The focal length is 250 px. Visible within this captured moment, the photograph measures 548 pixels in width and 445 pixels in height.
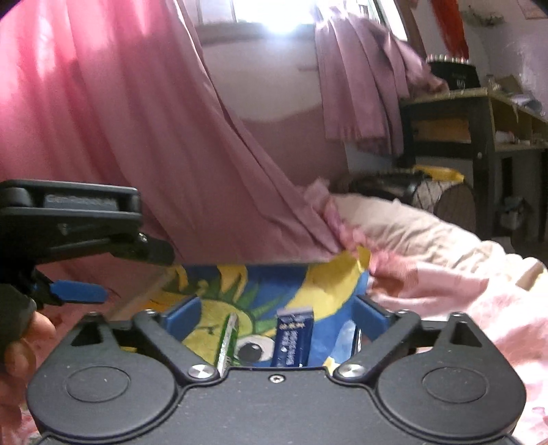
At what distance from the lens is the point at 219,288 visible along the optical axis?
393mm

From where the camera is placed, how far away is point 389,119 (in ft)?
2.104

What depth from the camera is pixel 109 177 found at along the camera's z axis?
47.8 centimetres

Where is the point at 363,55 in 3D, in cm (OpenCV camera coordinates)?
(24.6, -51.9, 57.0)

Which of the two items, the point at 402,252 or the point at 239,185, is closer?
the point at 402,252

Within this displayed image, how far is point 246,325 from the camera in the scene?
0.306 meters

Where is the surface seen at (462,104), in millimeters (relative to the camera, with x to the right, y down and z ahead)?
(467, -334, 457)

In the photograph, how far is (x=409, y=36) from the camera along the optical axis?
70.7 cm

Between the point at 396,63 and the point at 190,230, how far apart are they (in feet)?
2.360

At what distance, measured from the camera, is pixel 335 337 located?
0.240 m

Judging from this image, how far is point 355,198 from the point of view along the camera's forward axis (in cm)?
50.0

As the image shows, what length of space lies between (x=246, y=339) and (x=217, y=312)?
0.259 ft

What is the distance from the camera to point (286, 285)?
1.185ft

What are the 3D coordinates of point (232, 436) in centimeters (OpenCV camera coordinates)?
(-0.8, 3.7, 3.6)

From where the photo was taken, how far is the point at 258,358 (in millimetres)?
248

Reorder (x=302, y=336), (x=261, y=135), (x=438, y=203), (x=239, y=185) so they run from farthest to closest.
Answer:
(x=261, y=135) → (x=239, y=185) → (x=438, y=203) → (x=302, y=336)

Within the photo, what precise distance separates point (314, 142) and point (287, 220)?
29.4cm

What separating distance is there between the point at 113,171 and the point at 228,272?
362mm

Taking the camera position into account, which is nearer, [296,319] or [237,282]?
[296,319]

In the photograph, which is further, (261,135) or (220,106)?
(261,135)

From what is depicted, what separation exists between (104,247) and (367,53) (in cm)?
78.7

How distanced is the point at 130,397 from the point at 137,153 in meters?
0.546

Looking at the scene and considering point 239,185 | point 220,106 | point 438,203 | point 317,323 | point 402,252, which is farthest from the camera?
point 239,185
